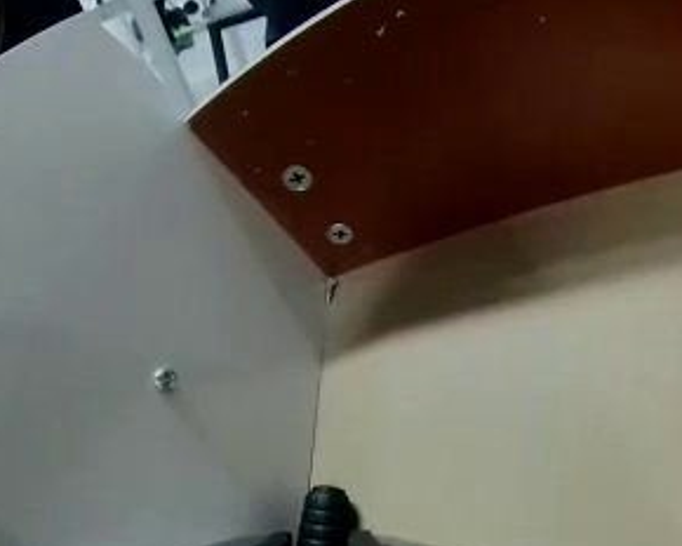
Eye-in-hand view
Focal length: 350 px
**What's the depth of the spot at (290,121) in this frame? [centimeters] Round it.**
The spot at (290,121) sits about 12 cm away.

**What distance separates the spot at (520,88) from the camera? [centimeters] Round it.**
Somewhere near 11 cm.

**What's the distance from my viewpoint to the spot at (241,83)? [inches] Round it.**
It's 4 in away.

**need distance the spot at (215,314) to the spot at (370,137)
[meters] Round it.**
They're about 0.08 m apart.

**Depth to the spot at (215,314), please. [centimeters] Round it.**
10 cm, roughly.

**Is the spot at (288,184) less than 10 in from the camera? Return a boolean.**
true

